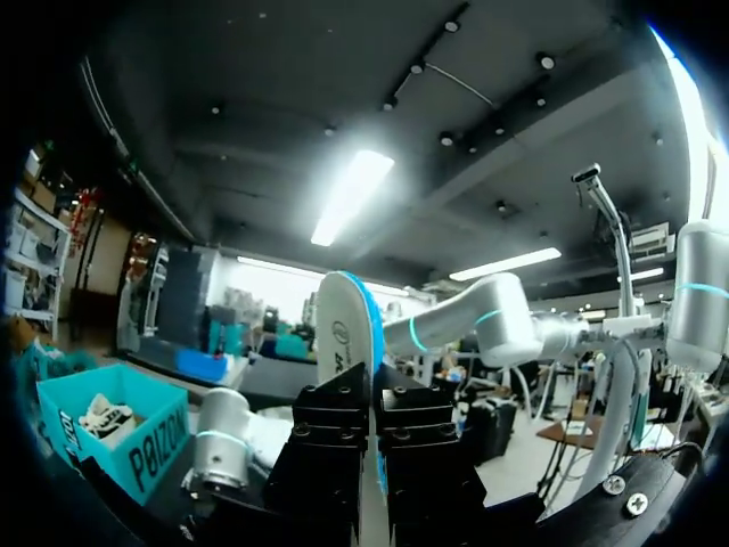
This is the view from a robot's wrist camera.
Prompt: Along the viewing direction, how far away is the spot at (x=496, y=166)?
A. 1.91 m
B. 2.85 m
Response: A

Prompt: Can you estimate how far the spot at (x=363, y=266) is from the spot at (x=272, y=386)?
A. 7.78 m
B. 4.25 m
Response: B

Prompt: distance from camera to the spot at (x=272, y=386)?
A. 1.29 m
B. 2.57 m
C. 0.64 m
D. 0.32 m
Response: A

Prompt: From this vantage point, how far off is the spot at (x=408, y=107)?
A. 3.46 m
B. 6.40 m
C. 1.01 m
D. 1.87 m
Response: D

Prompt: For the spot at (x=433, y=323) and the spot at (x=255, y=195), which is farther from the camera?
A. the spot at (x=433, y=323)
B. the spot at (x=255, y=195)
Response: B

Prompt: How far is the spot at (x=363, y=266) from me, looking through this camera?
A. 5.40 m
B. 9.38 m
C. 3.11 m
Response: A

